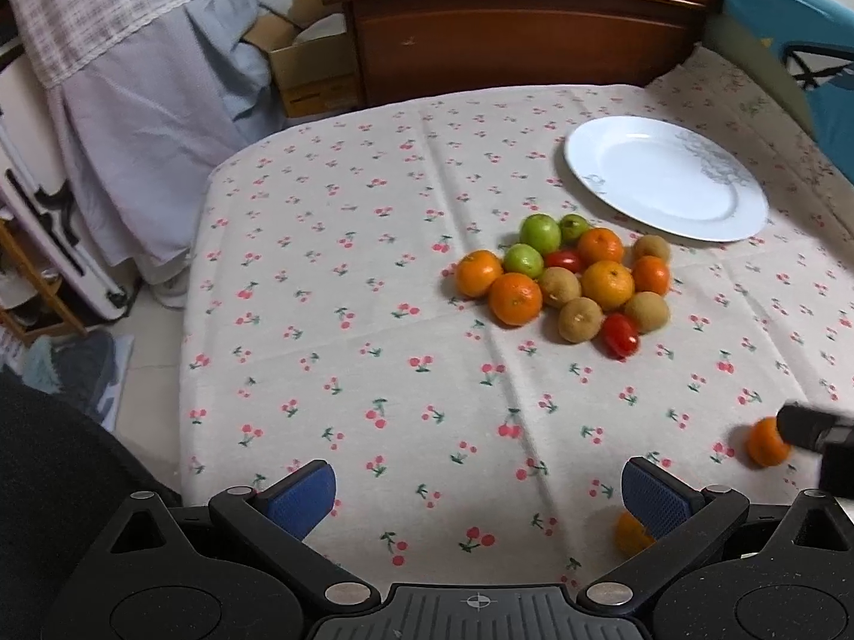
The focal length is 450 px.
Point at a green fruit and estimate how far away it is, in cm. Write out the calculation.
Position in the image: (540, 229)
Edge pixels: (523, 222), (561, 244)
Size in pixels = sqrt((561 - 523)^2 + (244 - 222)^2) = 44 px
Actual size: about 3.1 cm
Depth = focal length * actual size / size in pixels = 450 * 3.1 / 44 = 31.7 cm
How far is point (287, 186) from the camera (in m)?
0.379
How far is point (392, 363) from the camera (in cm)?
27.2
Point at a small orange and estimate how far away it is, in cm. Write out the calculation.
Position in the image: (513, 295)
Edge pixels: (496, 279), (534, 317)
Size in pixels = sqrt((534 - 496)^2 + (317 - 279)^2) = 54 px
Actual size: about 3.3 cm
Depth = focal length * actual size / size in pixels = 450 * 3.3 / 54 = 27.5 cm
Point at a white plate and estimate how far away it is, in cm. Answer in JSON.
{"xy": [659, 173], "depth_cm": 38.3}
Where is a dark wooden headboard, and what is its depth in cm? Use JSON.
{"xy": [516, 19], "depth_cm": 42.2}
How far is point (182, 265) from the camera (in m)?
0.646
